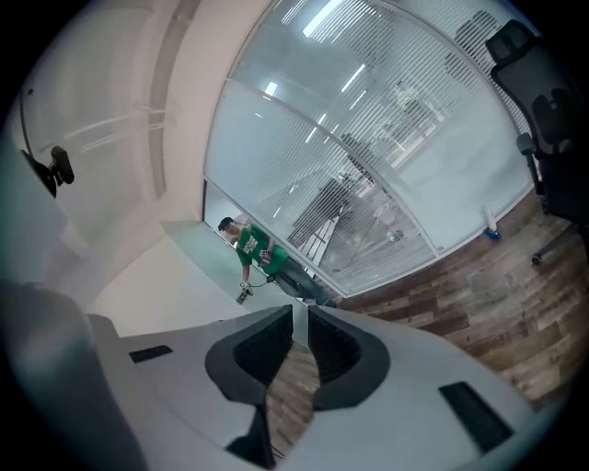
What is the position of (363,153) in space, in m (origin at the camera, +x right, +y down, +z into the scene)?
(0.392, -0.493, 0.710)

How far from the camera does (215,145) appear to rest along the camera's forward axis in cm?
111.1

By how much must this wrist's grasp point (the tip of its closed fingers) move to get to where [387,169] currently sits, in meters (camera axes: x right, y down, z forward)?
(0.552, -0.450, 0.594)

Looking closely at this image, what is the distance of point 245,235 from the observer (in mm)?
1595

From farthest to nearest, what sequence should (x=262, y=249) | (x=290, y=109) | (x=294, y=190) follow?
1. (x=262, y=249)
2. (x=294, y=190)
3. (x=290, y=109)

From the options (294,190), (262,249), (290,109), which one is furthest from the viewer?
(262,249)

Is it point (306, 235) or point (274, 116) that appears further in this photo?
point (306, 235)

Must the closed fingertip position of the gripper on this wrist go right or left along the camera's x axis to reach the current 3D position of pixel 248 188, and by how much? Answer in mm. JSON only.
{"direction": "left", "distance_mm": 460}

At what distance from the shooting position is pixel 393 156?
647 millimetres

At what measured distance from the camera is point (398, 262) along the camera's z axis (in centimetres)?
99.9

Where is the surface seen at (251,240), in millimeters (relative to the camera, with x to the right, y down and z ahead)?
(-540, 58, 1601)

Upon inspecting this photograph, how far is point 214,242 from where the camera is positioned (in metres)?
1.972

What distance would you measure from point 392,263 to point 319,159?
3.304 ft

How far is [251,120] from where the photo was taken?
0.856m

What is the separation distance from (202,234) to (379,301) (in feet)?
8.159

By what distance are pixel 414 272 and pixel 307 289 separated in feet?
3.971

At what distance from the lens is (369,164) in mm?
731

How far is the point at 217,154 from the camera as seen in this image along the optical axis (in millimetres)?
1158

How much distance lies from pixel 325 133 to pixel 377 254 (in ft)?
3.213

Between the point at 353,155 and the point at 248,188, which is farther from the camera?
the point at 248,188

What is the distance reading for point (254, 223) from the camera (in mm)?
1448

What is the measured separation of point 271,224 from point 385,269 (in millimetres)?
1150

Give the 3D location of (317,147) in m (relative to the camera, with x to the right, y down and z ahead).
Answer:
(0.130, -0.579, 0.817)

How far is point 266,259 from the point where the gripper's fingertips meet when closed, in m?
1.513

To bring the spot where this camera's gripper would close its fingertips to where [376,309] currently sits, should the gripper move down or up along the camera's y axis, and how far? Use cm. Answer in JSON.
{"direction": "down", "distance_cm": 59.7}

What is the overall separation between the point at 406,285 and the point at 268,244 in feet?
4.755

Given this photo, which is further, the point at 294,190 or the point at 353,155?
the point at 294,190
